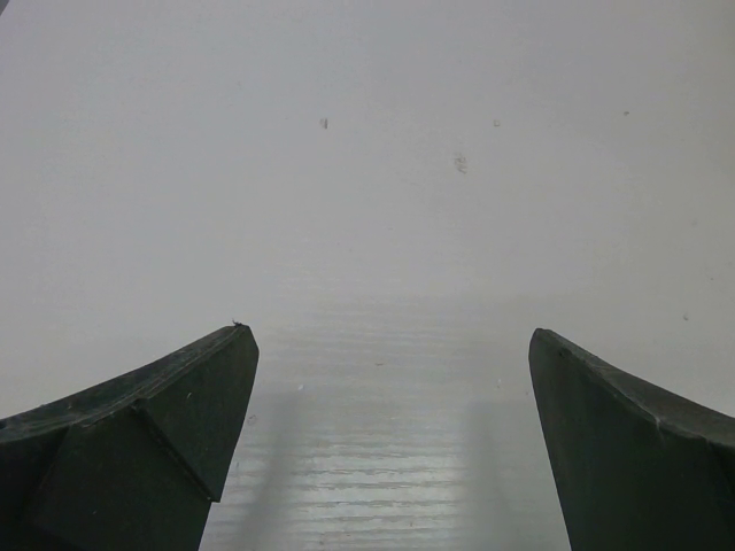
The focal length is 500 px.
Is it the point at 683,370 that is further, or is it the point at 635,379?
the point at 683,370

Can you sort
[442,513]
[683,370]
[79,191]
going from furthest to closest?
1. [79,191]
2. [683,370]
3. [442,513]

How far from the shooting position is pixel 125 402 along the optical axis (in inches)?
3.52

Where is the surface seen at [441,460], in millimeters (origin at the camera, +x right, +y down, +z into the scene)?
(28, 69, 182)

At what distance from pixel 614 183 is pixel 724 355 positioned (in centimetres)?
9.7

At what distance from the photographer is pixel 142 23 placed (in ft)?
1.02

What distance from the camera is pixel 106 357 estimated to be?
205 mm

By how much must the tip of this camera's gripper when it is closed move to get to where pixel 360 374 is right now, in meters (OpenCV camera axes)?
(-0.010, 0.021, 0.050)

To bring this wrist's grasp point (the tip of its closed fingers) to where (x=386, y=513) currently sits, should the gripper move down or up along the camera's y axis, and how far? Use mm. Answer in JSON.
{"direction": "down", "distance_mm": 66}

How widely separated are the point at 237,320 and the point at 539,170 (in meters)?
0.16

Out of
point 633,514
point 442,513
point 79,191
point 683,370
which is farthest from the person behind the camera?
point 79,191

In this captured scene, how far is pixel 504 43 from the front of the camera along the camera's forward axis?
0.983 feet

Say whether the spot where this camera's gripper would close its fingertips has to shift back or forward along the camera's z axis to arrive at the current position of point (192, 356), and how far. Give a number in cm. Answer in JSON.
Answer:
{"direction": "back", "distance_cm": 3.4}

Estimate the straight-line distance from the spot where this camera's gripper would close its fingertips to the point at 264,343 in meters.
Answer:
0.08

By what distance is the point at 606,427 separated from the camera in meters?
0.09

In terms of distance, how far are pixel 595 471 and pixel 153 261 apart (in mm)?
198

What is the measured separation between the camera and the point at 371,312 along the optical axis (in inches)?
8.38

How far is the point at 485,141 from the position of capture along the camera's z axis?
0.26 metres

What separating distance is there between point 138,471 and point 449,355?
0.14m

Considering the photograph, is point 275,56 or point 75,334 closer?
point 75,334

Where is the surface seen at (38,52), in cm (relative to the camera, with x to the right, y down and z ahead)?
(-18.6, -12.7, 29.8)

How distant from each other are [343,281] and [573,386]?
130 millimetres

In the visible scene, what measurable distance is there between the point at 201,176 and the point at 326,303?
9.5 cm

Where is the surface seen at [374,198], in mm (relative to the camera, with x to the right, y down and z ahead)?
(4, -37, 243)

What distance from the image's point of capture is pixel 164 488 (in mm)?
98

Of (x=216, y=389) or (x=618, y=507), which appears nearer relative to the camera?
(x=618, y=507)

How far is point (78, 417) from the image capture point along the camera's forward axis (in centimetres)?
8.2
